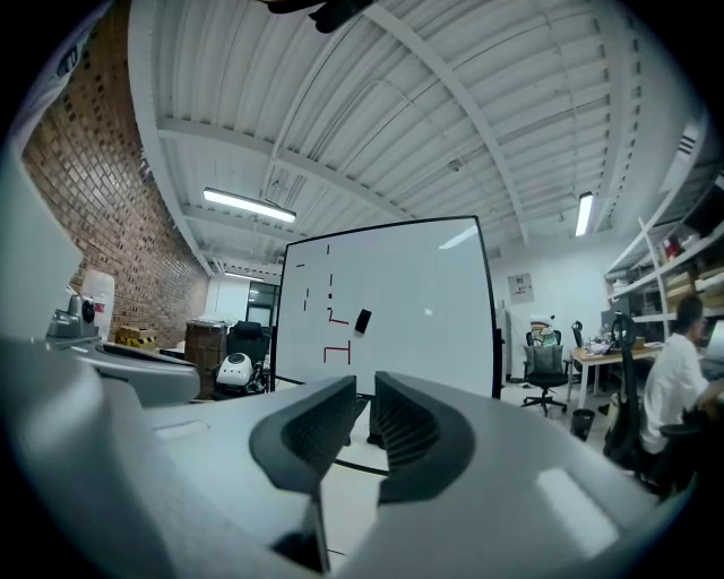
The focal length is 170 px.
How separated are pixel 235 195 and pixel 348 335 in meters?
2.083

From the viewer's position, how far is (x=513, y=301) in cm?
291.4

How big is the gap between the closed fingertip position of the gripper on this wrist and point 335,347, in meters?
0.805

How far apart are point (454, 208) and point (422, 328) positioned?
8.226 ft

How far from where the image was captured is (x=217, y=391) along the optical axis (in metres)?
1.219

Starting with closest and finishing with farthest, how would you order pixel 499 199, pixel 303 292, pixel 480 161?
pixel 303 292 → pixel 480 161 → pixel 499 199

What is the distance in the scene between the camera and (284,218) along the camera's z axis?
204.4cm

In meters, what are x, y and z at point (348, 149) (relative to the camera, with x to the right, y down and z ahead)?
(-0.154, -1.503, 1.546)

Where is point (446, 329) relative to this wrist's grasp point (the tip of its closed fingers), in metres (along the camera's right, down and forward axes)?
(0.376, 0.130, 0.598)

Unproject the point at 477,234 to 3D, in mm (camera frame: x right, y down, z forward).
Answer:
(577, -272, 745)

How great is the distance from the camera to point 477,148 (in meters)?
1.341

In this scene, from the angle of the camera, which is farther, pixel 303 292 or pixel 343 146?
pixel 343 146

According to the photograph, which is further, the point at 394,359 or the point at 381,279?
the point at 381,279

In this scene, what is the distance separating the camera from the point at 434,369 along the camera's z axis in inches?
26.82

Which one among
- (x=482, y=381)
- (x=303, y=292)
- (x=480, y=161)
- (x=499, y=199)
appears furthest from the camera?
(x=499, y=199)

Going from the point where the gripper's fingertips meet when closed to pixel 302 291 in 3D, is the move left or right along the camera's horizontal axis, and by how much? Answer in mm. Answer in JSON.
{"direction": "left", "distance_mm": 363}

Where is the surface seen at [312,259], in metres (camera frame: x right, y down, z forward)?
(-0.316, -0.182, 1.037)

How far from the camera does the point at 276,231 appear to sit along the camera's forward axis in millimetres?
2968

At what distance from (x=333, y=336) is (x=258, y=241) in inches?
139.11

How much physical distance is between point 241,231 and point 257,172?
159.9 centimetres

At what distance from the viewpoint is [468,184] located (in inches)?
73.94

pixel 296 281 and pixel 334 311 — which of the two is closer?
pixel 334 311

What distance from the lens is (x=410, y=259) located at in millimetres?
832

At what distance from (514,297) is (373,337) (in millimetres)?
3760

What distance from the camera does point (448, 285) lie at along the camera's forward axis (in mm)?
744

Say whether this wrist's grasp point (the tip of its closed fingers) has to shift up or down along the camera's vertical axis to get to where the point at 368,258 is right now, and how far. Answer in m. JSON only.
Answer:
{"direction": "up", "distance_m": 0.216}

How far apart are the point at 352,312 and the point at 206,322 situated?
1956 mm
